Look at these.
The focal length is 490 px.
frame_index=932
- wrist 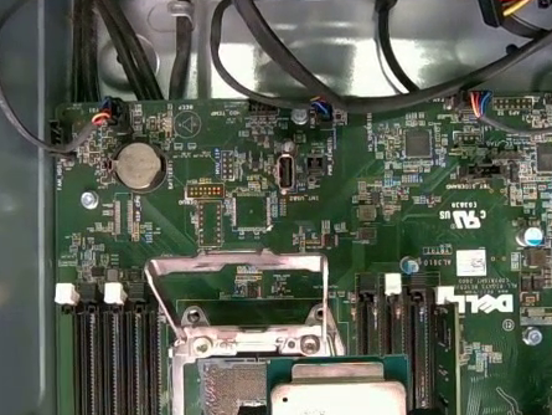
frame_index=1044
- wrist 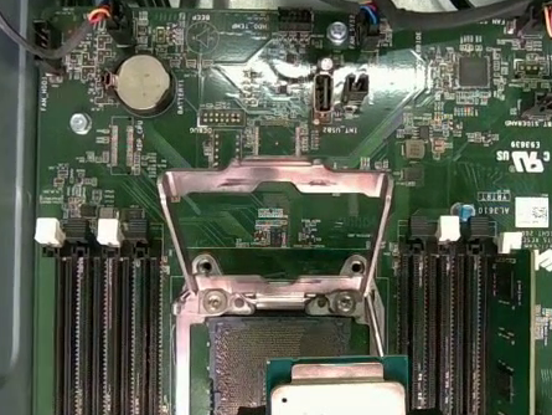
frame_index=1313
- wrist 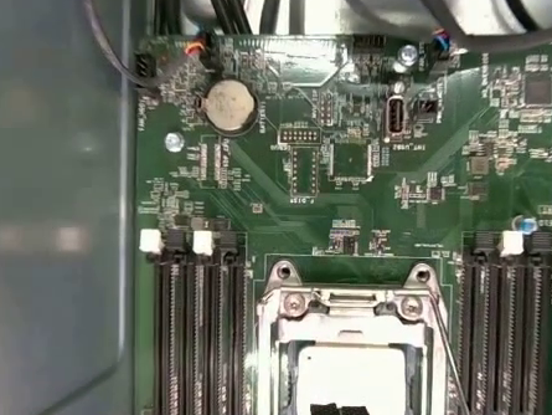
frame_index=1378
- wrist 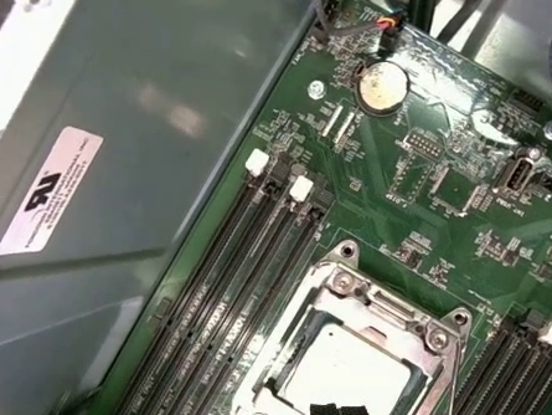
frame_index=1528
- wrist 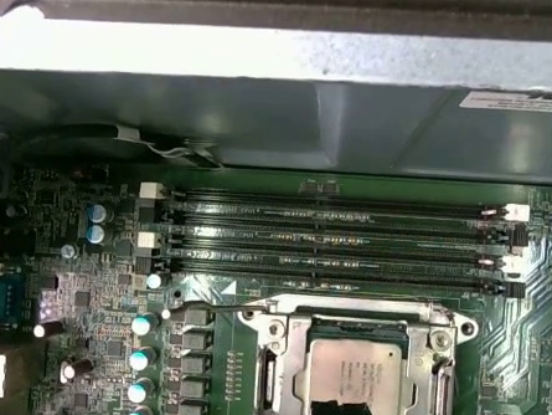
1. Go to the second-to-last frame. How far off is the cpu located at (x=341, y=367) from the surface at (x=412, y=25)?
14.7 cm
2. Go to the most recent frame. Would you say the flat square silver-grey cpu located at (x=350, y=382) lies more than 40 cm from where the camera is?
No
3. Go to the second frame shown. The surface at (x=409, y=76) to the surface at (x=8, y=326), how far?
16.9 cm
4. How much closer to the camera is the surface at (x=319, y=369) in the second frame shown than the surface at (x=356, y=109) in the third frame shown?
4.8 cm
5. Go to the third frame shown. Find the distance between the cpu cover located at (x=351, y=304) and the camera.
19.0 cm
